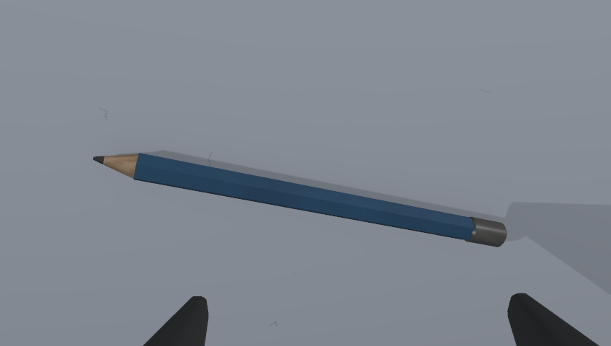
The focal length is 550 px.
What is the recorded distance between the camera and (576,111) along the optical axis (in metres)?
0.192

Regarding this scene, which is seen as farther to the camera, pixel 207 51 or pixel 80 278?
pixel 80 278

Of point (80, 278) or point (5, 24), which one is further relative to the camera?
point (80, 278)

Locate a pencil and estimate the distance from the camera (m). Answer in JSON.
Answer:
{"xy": [304, 197], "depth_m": 0.178}

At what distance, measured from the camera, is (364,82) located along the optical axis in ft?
0.575

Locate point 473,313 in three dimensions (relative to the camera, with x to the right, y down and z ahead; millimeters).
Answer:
(68, 57, 220)

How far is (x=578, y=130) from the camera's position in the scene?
195 mm

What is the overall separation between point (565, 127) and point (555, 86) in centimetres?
1.7

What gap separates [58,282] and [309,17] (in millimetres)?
121

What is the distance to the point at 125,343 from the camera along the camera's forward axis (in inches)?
7.83

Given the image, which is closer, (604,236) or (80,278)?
(80,278)

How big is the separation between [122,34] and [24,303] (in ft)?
0.324

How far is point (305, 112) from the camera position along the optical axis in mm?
176

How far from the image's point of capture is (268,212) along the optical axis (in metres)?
0.188

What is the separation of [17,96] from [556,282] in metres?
0.207

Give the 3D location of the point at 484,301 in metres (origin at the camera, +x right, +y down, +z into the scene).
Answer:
(0.072, 0.052, 0.219)

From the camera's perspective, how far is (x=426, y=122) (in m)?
0.184

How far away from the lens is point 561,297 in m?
0.224
